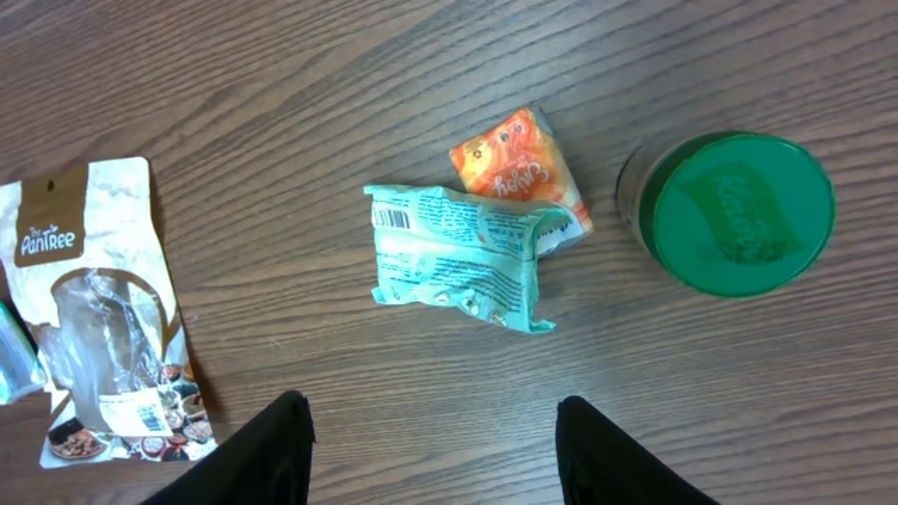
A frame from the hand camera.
Question: Alignment to the orange packet at 518,166, two components please: lateral and vertical.
Answer: Right by 3.7 centimeters, then up by 1.2 centimeters.

Question: How far does the hand have to reach forward to get level with the green-lidded jar at 737,211?
Answer: Approximately 9.6 centimeters.

Question: Distance from the end of the fingers to the crinkled teal packet at 456,253, please.
Answer: Approximately 15.9 centimeters.

Question: Looking through the gripper camera, what's the vertical distance between the gripper's aim line and the green-lidded jar at 737,211?
Answer: Up by 1.2 centimeters.

Question: if the hand moves 7 centimeters straight ahead, does it still fall short of the orange packet at 518,166
(yes/no)
Answer: Yes.

